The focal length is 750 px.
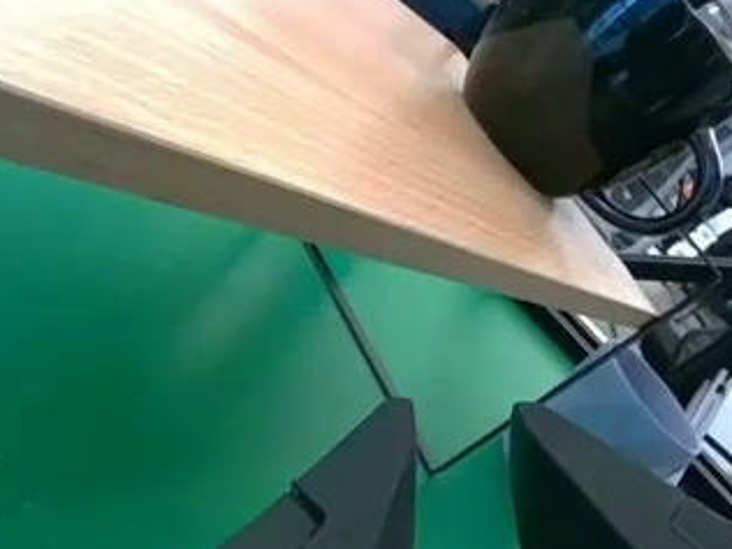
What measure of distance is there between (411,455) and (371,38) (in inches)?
8.33

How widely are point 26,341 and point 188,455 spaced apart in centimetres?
7.0

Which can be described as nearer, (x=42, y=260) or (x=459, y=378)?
(x=42, y=260)

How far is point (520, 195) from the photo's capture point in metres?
0.288

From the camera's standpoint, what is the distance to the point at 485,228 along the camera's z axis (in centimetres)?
21.9

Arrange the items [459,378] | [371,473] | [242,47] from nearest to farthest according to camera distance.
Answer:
[371,473]
[242,47]
[459,378]

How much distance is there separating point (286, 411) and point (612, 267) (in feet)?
0.525

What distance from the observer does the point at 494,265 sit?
20.8cm

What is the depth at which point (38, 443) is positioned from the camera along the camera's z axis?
0.238 m

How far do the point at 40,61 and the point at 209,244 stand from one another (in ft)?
0.934

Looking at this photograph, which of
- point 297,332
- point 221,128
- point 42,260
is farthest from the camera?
point 297,332

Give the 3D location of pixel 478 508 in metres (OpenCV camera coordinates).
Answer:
(0.062, 0.128, 0.404)

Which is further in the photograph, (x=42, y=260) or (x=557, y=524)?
(x=42, y=260)

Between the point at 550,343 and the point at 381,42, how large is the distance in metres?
0.465

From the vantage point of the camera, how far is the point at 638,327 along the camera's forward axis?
1.072 feet

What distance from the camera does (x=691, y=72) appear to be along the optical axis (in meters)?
0.285

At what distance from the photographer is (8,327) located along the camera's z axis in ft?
0.854

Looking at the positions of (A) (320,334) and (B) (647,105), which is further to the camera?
(A) (320,334)

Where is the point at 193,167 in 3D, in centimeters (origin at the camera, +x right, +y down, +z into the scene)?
(-2.7, -1.7, 11.9)

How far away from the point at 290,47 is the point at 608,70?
0.504ft

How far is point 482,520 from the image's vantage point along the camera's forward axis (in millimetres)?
399

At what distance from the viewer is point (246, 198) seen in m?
0.132

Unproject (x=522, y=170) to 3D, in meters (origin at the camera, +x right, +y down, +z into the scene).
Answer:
(0.067, -0.044, 0.321)
